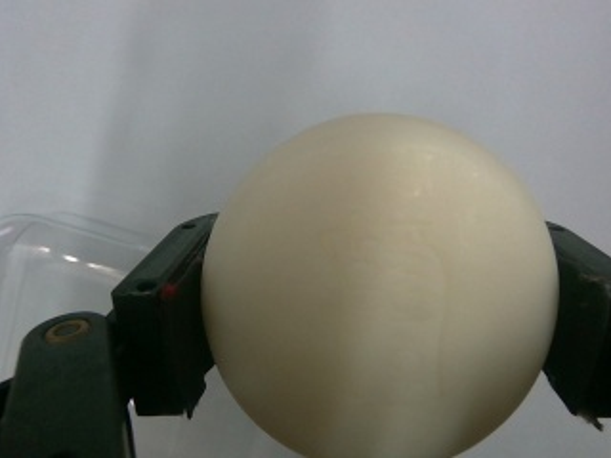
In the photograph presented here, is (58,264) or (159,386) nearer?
(159,386)

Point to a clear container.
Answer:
(39,277)

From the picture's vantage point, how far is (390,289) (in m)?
0.07

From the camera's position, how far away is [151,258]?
0.08 meters

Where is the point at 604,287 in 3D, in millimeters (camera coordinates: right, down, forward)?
(50, 10, 66)

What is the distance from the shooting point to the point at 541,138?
14.3cm

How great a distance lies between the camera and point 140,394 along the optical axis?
0.07m

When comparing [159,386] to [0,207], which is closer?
[159,386]

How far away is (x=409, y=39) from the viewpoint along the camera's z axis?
14.7 centimetres

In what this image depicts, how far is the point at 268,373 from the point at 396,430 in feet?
0.08

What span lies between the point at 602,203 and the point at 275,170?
132mm

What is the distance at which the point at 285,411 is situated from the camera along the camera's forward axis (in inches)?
2.88

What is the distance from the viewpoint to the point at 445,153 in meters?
0.07

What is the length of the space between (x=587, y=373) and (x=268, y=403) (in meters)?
0.06

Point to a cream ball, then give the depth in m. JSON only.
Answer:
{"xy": [380, 287], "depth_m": 0.067}

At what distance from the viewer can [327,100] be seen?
151 mm

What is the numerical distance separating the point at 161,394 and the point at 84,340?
0.054 feet

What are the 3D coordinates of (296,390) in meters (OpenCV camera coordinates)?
(-0.001, 0.028, 0.072)

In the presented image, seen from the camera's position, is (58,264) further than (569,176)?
Yes
